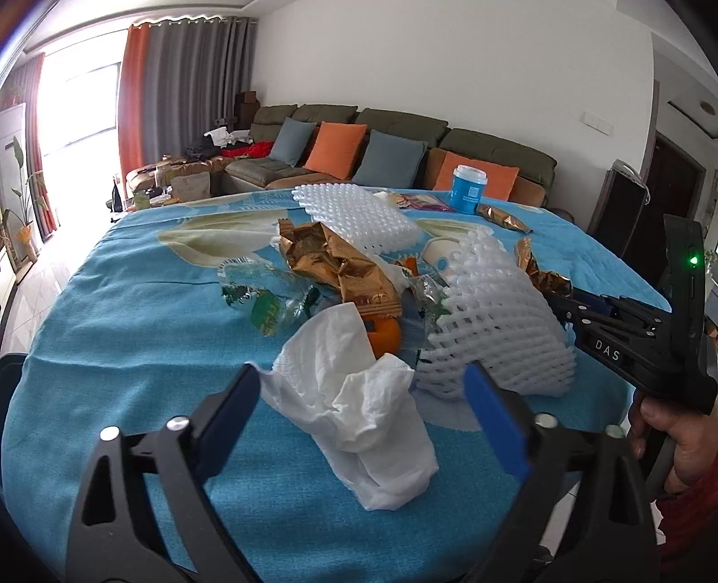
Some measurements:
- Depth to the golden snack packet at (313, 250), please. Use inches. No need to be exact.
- About 7 in from the camera.
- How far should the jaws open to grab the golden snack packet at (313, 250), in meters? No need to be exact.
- About 0.03 m across.
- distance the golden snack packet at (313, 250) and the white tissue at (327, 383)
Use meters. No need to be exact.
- Looks like 0.09 m.
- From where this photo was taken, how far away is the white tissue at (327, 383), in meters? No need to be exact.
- The camera is 0.12 m from the white tissue at (327, 383).
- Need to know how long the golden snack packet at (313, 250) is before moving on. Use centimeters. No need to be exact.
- Looks like 9 cm.
